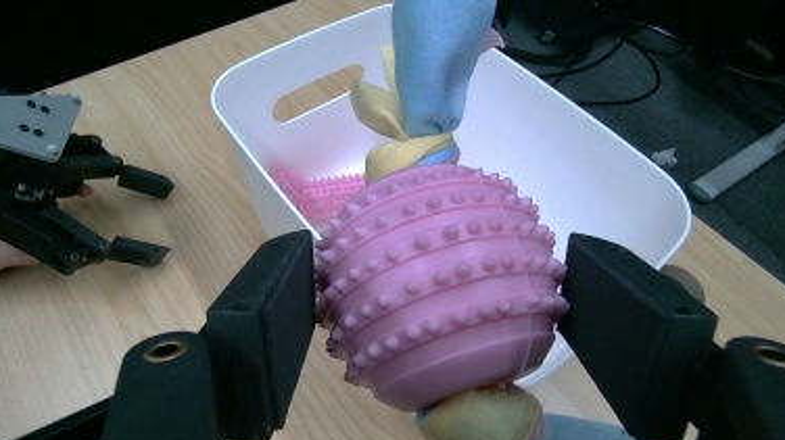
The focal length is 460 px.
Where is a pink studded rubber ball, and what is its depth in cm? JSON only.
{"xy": [441, 272], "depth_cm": 8.2}
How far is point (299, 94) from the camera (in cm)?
48.6
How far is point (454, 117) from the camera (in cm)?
11.6
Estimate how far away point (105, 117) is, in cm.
45.7
